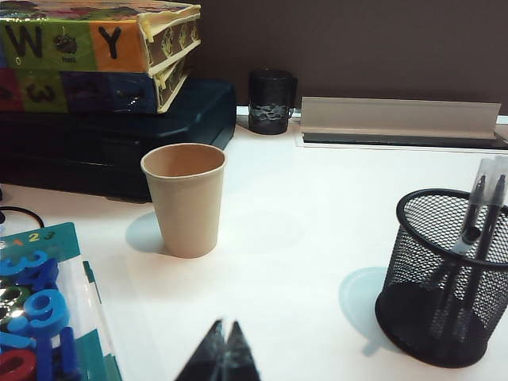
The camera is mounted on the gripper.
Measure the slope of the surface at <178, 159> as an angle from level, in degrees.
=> 81
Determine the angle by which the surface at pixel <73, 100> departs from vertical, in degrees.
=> 8
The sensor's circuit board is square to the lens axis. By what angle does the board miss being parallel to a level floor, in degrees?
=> 61
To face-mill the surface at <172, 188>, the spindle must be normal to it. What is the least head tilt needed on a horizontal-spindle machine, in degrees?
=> 8
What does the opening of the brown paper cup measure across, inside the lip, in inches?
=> 2.6
